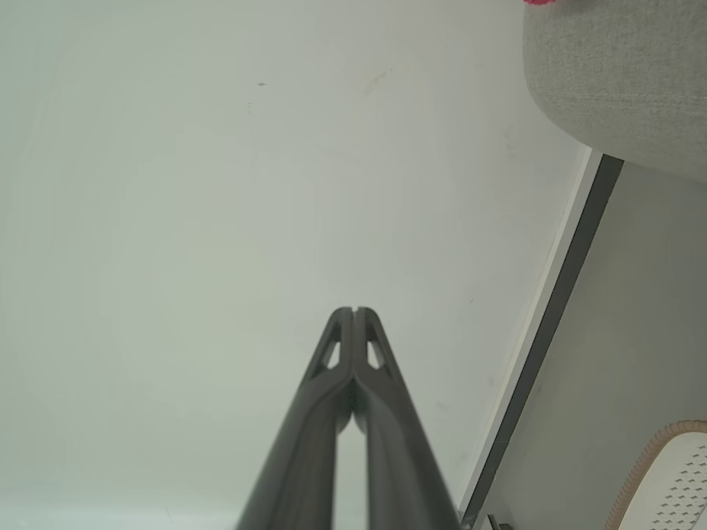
Prompt: Is the point at x=287, y=126 nearer the camera than the seat @ x=701, y=78 is?
Response: No

Prompt: I want to know how far the point at x=647, y=194 is from the camera. Answer in a sentence.
Response: Its depth is about 0.594 m.

Prompt: how far apart the seat @ x=701, y=78 and the point at x=647, y=194
Tell me briefly.
Response: Estimated: 0.513 m.

Prompt: How far is the point at x=697, y=397 from me, looking through this camera? Answer in a sentence.
Response: The camera is 0.471 m from the point at x=697, y=397.

Prompt: what is distance between the point at x=313, y=181 and the point at x=658, y=424
Answer in a sentence.
Response: It comes to 0.643 m.

Prompt: Are the camera and the point at x=501, y=109 more than 1 m apart?
Response: No

